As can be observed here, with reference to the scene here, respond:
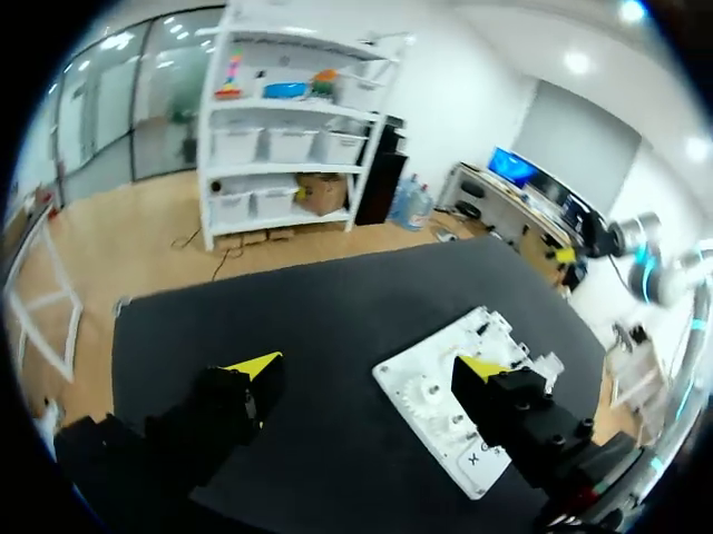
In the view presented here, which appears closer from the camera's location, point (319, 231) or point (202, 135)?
point (202, 135)

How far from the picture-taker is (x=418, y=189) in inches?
80.27

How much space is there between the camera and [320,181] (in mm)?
1506

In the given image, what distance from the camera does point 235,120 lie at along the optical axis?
1165mm

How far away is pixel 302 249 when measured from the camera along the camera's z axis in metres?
1.557

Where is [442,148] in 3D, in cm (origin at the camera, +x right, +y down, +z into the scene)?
(82.2, -134.7, 221.4)

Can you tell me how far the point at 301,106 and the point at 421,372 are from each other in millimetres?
1414

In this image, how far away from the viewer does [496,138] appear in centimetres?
237.5

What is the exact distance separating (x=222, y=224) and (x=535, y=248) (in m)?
2.273

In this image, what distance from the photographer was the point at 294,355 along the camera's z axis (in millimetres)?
284

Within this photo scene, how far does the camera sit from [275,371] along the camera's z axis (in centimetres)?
10.2

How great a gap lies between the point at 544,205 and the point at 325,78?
2782mm

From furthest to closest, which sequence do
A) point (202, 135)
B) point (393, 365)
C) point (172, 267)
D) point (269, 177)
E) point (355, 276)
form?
point (269, 177)
point (172, 267)
point (202, 135)
point (355, 276)
point (393, 365)

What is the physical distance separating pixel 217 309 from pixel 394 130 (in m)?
1.836

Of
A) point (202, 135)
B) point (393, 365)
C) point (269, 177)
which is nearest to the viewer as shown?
point (393, 365)

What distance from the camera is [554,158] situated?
2.090 metres

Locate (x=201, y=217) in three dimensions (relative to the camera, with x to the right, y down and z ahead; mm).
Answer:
(-1328, -436, 1498)

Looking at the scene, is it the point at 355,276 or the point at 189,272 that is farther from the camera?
the point at 189,272

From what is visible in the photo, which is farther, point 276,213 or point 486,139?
point 486,139

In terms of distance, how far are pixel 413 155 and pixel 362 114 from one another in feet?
3.335

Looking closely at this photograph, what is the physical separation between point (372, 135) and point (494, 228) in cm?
203.7

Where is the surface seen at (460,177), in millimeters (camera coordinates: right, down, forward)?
(1143, -1160, 2554)

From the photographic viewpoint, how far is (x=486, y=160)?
2.595m
